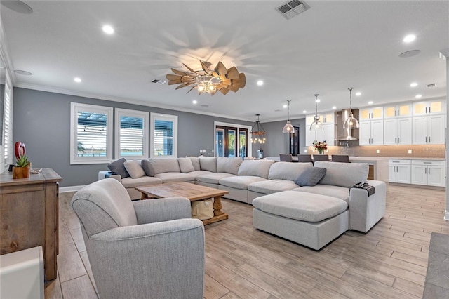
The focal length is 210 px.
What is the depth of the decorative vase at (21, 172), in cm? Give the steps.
Opposite edges: (12, 172), (29, 172)
Physical size ≈ 15.3 cm
Apparent size = 29 - 12 = 17 px
Distance = focal length * physical size / apparent size = 210 * 15.3 / 17 = 189.0 cm
